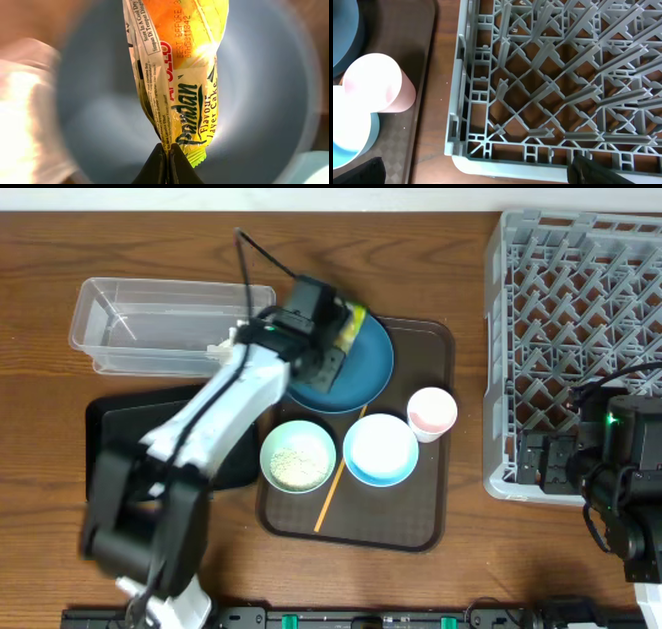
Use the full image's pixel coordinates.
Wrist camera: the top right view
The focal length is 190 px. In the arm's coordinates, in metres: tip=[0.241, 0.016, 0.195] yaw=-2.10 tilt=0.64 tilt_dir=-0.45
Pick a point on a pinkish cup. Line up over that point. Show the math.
Pinkish cup: at (377, 82)
Where the gripper would land: (482, 153)
Gap right in the image ≈ -0.149 m
Gap up in the image ≈ 0.102 m
Image right, in the arm's axes = (cos(yaw), sin(yaw)) = (cos(-2.10), sin(-2.10)) = (-0.505, -0.863)
Image up, in the arm's axes = (-sin(yaw), cos(yaw)) = (0.863, -0.505)
Move = gap right * image right + gap up * image up = -0.149 * (-0.505, -0.863) + 0.102 * (0.863, -0.505) = (0.163, 0.077) m
Target = tip + move = (0.241, 0.016) + (0.163, 0.077) = (0.404, 0.093) m
Distance to move = sqrt(0.163^2 + 0.077^2) = 0.180 m
Lined up to begin with (within 0.02 m)? 0.180 >= 0.02, so no
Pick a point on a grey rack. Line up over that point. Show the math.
Grey rack: at (551, 87)
Where the gripper would land: (482, 153)
Gap right in the image ≈ 0.103 m
Gap up in the image ≈ 0.096 m
Image right, in the arm's axes = (cos(yaw), sin(yaw)) = (cos(-2.10), sin(-2.10)) = (-0.505, -0.863)
Image up, in the arm's axes = (-sin(yaw), cos(yaw)) = (0.863, -0.505)
Move = gap right * image right + gap up * image up = 0.103 * (-0.505, -0.863) + 0.096 * (0.863, -0.505) = (0.031, -0.137) m
Target = tip + move = (0.241, 0.016) + (0.031, -0.137) = (0.272, -0.121) m
Distance to move = sqrt(0.031^2 + (-0.137)^2) = 0.140 m
Lined up to begin with (within 0.02 m)? 0.140 >= 0.02, so no
